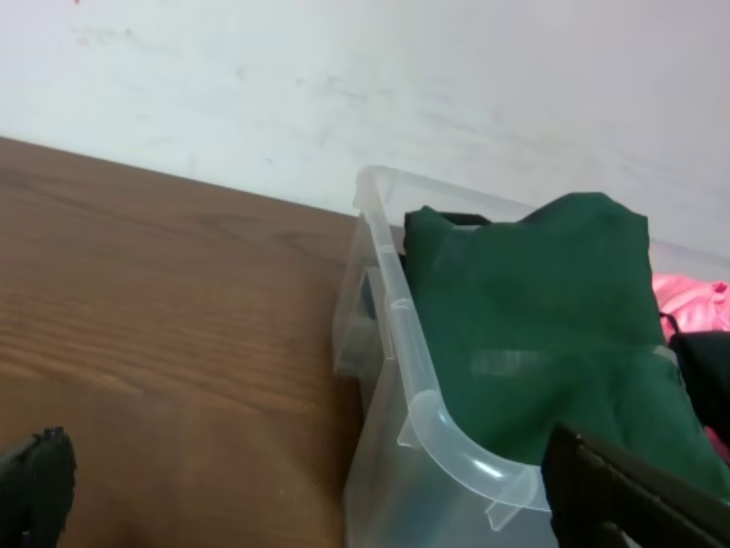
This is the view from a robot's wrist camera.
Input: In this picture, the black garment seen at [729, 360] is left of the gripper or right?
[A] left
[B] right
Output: [B] right
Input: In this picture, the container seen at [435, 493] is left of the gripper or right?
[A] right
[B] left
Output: [A] right
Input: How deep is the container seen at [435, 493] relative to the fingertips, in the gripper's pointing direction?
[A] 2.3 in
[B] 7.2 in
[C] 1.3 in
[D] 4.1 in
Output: [A] 2.3 in
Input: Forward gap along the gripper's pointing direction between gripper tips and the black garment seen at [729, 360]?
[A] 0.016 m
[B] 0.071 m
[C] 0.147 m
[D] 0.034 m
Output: [C] 0.147 m
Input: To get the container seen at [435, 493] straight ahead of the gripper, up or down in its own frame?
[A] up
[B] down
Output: [B] down
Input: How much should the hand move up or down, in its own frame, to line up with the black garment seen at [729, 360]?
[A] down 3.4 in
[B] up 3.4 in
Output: [A] down 3.4 in
